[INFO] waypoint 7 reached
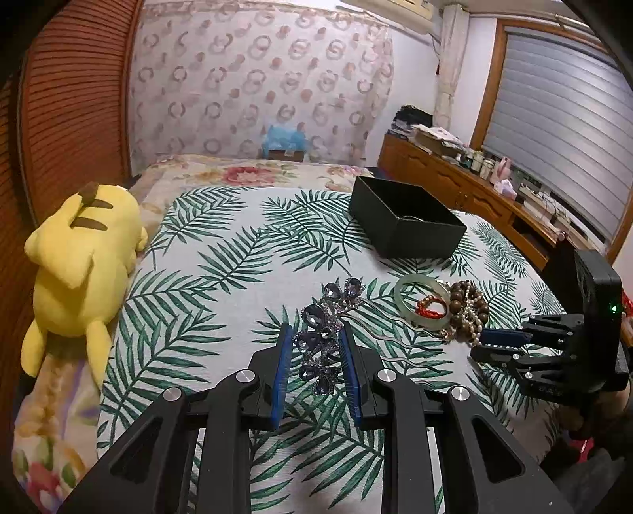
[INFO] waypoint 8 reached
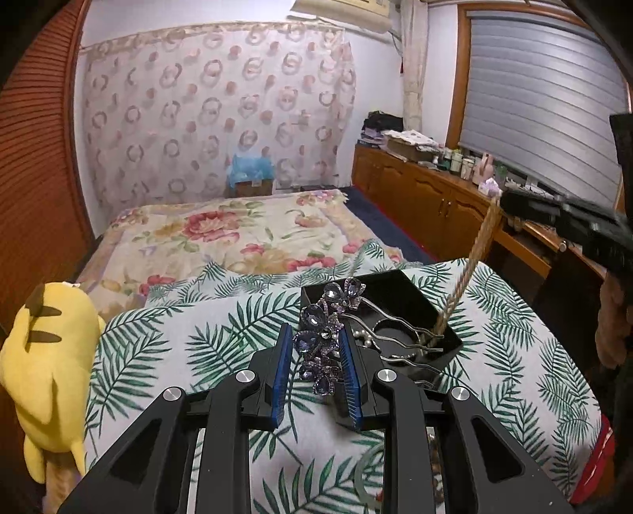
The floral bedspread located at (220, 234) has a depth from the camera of 3.2 ft.
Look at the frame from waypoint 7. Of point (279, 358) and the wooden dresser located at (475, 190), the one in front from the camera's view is point (279, 358).
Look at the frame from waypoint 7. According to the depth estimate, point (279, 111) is 5.7 ft from the camera.
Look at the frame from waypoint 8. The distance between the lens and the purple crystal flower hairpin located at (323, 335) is 0.4 ft.
